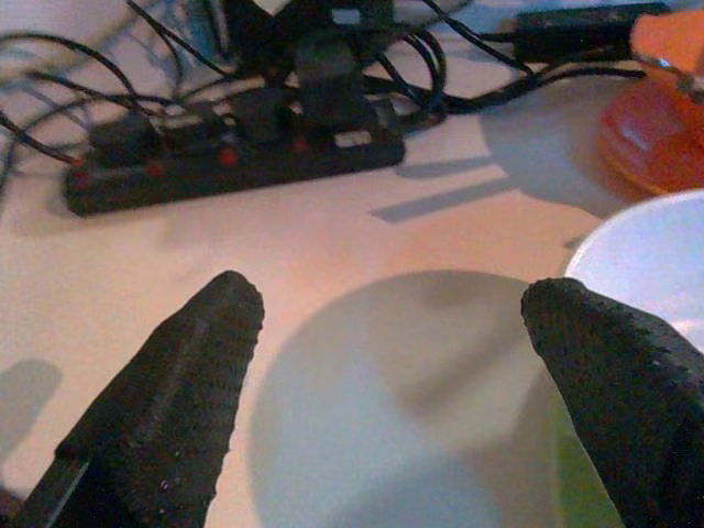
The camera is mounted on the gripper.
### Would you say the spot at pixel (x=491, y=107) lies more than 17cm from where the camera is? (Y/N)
Y.

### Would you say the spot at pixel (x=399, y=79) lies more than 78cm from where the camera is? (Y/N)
N.

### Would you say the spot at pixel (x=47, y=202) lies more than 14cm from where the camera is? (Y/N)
Y.

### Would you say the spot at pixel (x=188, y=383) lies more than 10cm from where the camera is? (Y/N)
N.

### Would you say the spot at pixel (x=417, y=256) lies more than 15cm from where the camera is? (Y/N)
Y.

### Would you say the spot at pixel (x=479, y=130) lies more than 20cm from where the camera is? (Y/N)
Y.

